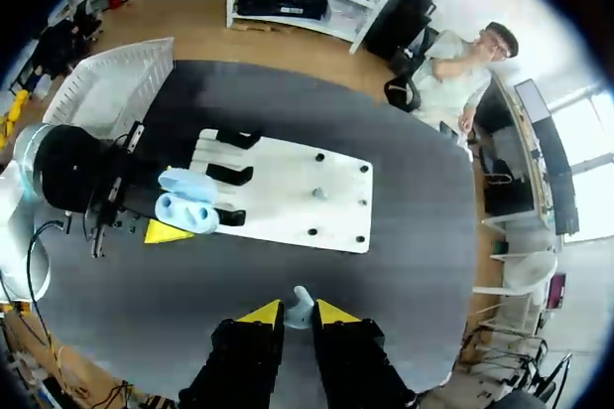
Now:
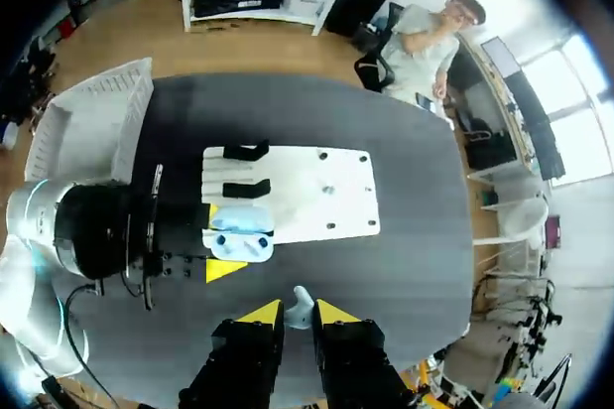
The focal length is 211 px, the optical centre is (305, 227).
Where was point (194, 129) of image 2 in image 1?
[202, 111]
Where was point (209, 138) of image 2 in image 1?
[215, 122]
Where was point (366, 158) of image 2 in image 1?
[367, 169]
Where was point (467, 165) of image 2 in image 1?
[483, 208]
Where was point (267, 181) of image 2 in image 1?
[250, 168]
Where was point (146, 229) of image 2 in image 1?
[114, 181]
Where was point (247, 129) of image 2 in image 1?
[253, 120]
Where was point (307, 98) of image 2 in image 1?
[318, 100]
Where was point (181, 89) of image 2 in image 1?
[199, 73]
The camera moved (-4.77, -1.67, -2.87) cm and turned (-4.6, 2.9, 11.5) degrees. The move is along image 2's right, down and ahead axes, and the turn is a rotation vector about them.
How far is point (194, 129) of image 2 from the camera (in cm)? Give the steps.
Match in image 1: (202, 111)
Lens distortion: too large to triangulate
Depth by eye ≈ 29.7 cm
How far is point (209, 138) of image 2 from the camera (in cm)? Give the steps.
Match in image 1: (215, 122)
Lens distortion: too large to triangulate
Depth by eye ≈ 30.4 cm
